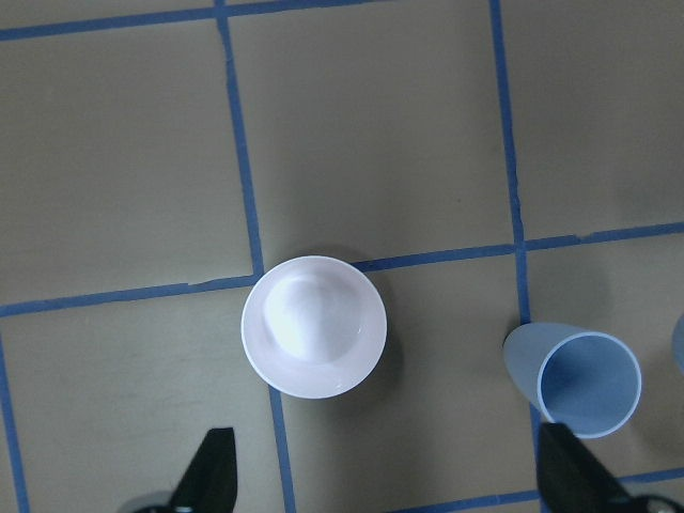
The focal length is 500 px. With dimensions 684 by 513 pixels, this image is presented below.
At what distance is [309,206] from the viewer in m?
0.449

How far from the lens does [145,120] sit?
1.435 feet

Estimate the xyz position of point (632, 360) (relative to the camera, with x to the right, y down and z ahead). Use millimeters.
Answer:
(213, 76, 366)

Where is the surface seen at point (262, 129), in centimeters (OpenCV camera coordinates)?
(-7.4, -11.5, 44.3)

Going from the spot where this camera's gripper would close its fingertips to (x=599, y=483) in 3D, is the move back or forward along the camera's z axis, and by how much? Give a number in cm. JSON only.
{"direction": "back", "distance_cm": 4.8}

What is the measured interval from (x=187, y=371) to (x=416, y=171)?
0.908ft

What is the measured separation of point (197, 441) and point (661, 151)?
507 mm

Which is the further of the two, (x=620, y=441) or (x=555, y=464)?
(x=620, y=441)

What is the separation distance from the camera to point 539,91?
1.483ft

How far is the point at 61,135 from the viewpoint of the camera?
1.426 ft

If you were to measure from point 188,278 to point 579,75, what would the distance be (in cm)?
40.1

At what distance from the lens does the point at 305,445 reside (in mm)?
461

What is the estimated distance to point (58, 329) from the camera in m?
0.444

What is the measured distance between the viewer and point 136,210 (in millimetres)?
441

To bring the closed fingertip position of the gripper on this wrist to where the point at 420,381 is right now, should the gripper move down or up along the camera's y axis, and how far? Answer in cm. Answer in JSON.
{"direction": "down", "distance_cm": 5.7}

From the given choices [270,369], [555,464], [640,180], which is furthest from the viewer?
[640,180]

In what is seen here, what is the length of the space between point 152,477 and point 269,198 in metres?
0.278

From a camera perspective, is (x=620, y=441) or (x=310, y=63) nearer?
(x=310, y=63)

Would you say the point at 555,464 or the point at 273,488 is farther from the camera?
the point at 273,488

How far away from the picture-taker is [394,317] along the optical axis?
0.458 meters

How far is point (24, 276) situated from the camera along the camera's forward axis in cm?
44.0

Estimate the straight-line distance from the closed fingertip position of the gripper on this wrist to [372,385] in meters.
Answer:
0.306

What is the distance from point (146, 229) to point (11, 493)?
27.3 cm

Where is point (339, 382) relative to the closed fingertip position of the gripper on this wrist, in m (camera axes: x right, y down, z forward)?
(-0.017, 0.048, 0.264)

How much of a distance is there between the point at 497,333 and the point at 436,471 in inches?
5.61

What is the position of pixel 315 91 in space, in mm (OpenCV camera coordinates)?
(-26, -149, 443)

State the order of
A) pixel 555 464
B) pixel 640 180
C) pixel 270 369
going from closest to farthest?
pixel 555 464, pixel 270 369, pixel 640 180
